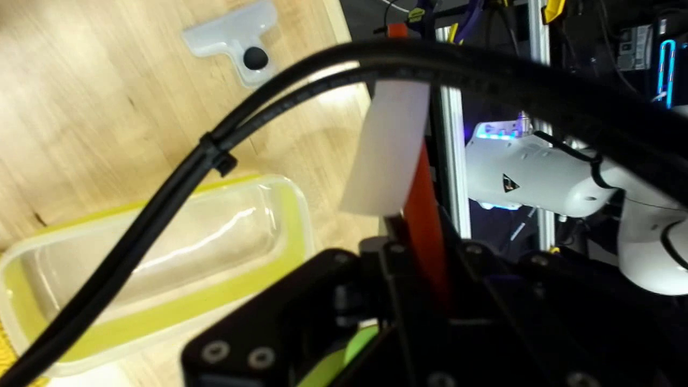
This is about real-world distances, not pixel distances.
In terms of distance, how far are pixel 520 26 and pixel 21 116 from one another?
0.852 metres

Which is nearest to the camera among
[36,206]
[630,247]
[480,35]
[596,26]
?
[36,206]

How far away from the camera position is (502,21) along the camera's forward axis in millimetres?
796

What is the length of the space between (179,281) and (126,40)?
22.7 centimetres

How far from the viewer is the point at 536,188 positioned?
0.677 metres

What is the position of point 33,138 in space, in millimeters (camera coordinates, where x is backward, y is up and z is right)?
(-318, 45, -251)

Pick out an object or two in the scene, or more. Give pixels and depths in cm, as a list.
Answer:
- lid [424, 209]: 14.0 cm

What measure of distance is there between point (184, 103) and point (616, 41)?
1.072 meters

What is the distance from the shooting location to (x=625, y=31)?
3.228ft

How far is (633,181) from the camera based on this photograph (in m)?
0.573

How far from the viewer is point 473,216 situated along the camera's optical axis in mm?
834

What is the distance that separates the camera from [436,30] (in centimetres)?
72.3

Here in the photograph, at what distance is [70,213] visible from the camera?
0.340m

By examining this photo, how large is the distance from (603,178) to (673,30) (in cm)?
64.2

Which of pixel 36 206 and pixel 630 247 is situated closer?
pixel 36 206

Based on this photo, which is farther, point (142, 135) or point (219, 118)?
point (219, 118)

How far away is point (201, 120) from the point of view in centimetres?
37.5

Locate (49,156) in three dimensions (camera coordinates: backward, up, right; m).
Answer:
(-0.326, 0.031, -0.243)
